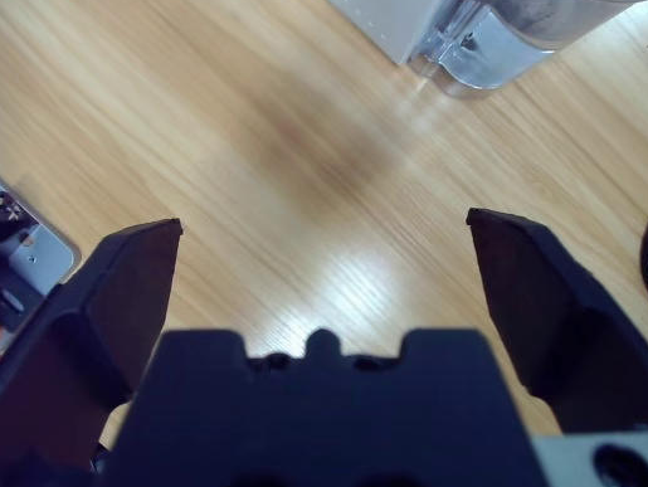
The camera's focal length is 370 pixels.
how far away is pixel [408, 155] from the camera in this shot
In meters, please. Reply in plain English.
The camera sees pixel [408, 155] at a depth of 0.288 m.
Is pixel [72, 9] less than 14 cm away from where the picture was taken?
nope
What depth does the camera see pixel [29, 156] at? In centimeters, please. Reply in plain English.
Seen from the camera, pixel [29, 156] lies at a depth of 28.1 cm.
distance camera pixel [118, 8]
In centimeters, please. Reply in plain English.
Pixel [118, 8] sits 27.5 cm from the camera.
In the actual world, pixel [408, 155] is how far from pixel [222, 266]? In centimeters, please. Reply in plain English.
In the real scene, pixel [408, 155] and pixel [222, 266] are separated by 16.8 cm, point to point.
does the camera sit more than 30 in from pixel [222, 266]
nope
